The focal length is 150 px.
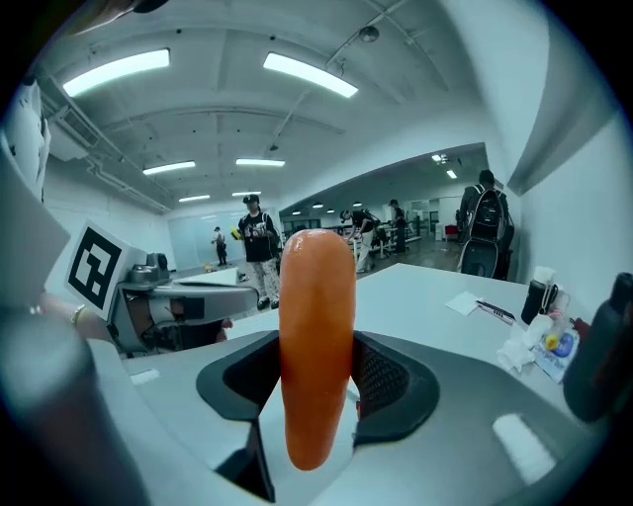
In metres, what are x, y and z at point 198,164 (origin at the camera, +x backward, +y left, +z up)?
(-3.306, 3.445, 2.585)

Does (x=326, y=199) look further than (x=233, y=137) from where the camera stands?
Yes

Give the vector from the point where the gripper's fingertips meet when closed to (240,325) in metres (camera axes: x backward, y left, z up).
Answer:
(-0.303, 0.228, -0.171)

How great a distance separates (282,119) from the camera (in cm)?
223.8

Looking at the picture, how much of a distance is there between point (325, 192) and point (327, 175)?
49.8cm

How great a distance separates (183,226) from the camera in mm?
4298

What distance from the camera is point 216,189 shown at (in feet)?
15.282

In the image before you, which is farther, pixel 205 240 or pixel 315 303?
pixel 205 240

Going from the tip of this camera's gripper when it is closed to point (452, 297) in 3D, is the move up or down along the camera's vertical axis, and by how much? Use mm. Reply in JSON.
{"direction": "down", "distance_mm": 105}

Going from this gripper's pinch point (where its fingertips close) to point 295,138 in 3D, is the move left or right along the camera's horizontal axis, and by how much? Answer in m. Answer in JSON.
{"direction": "left", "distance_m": 0.524}

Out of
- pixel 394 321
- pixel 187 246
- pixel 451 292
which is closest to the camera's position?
pixel 394 321

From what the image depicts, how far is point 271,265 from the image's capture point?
190.2cm

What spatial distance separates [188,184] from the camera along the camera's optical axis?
13.367ft

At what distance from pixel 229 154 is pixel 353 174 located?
11.083ft

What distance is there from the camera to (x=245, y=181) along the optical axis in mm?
5014

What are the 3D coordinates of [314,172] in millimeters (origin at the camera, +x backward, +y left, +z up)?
(-4133, 83, 2403)

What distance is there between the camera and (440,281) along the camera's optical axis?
0.551 metres

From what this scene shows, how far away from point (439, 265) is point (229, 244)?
6191 millimetres

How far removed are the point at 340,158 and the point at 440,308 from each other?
3.773m

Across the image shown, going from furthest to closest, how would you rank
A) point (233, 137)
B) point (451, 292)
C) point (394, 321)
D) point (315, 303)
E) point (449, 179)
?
1. point (449, 179)
2. point (233, 137)
3. point (451, 292)
4. point (394, 321)
5. point (315, 303)

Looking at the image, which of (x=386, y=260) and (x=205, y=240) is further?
(x=205, y=240)

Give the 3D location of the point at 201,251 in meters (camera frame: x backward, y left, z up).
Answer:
(-4.665, 4.196, 0.064)

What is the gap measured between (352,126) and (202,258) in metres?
6.164

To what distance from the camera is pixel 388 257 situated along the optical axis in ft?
12.002

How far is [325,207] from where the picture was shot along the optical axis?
524.9 cm

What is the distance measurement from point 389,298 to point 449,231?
560.6 cm

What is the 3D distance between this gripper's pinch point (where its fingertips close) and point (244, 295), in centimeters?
8.9
